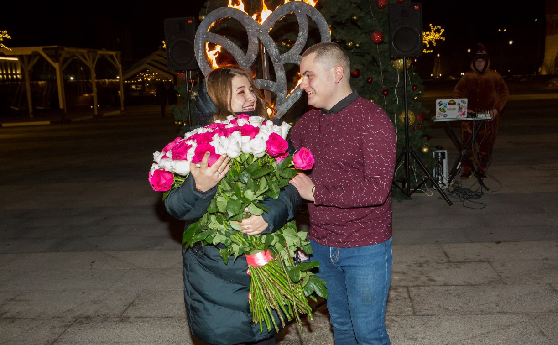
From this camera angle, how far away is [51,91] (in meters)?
29.8

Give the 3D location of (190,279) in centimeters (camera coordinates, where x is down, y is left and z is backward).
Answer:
(50, 41, -232)

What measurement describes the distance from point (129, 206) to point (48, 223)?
111 centimetres

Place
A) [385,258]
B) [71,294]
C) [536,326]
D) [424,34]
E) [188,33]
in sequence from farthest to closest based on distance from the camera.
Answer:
1. [424,34]
2. [188,33]
3. [71,294]
4. [536,326]
5. [385,258]

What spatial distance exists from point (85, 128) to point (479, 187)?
16.4 m

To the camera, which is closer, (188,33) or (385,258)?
(385,258)

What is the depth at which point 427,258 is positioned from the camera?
4.66 metres

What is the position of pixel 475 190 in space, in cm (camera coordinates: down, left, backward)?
(26, -279, -704)

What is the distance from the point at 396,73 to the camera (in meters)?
7.00

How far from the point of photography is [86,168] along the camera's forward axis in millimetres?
10344

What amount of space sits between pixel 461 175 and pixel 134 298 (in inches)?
219

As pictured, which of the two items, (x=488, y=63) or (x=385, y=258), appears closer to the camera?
(x=385, y=258)

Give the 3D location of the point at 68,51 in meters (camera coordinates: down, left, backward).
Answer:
(-5.50, 9.57, -22.55)

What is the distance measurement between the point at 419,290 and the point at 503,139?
8484 mm

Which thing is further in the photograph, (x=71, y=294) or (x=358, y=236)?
(x=71, y=294)

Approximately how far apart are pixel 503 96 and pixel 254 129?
21.6 feet

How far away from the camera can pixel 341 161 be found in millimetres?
2322

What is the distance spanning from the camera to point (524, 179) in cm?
759

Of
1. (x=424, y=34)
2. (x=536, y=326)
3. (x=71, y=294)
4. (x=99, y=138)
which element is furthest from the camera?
(x=424, y=34)

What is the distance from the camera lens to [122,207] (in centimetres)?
718

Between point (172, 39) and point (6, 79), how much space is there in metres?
24.4

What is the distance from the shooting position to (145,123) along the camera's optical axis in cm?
1975

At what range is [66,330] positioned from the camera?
145 inches
